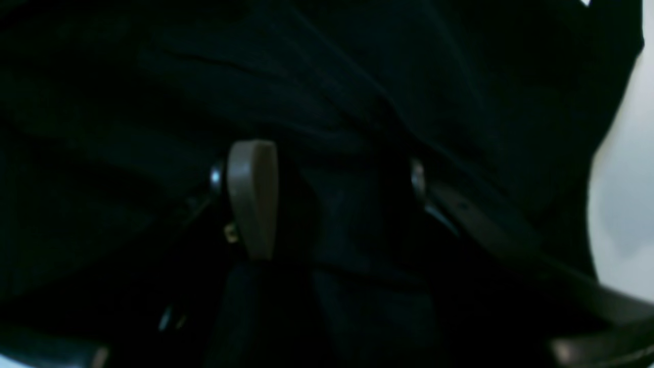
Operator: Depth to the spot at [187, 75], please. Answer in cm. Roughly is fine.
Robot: Approx. 12 cm
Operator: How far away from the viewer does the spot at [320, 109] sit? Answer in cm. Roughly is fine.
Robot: Approx. 12 cm
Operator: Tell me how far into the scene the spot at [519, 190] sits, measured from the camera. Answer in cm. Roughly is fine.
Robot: Approx. 12 cm
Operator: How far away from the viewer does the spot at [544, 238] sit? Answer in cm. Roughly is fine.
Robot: Approx. 12 cm
